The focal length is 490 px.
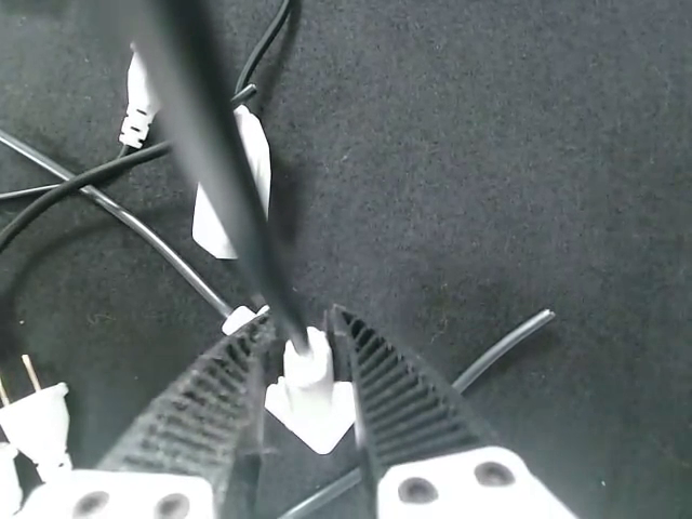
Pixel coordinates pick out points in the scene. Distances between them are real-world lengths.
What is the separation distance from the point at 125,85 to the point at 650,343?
0.23 m

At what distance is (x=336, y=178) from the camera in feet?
0.63

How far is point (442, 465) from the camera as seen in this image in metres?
0.08

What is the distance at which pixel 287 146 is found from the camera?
0.20 meters

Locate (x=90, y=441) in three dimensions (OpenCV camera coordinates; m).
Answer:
(-0.092, 0.070, 0.182)

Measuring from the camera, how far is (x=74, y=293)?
0.628 ft

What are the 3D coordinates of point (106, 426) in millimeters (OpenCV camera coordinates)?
(-87, 64, 183)

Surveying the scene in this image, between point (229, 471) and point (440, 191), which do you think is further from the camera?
point (440, 191)

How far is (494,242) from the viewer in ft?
0.61

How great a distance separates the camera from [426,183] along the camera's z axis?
19.0 cm

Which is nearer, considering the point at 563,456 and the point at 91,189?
the point at 563,456

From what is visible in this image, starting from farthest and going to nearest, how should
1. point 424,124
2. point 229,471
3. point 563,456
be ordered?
point 424,124
point 563,456
point 229,471

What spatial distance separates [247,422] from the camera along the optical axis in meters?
0.09

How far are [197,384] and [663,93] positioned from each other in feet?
0.66

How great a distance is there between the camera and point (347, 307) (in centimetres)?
18.4

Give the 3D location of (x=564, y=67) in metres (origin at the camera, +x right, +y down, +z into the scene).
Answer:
(0.089, -0.073, 0.195)

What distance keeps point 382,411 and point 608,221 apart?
0.14 meters

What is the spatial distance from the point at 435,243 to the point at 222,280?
8.3cm

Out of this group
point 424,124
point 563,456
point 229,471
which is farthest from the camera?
point 424,124

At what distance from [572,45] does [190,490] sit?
20.4 centimetres

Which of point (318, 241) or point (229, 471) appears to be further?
point (318, 241)

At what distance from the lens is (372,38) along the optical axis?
201 mm

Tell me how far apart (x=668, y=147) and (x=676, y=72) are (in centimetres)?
3.1
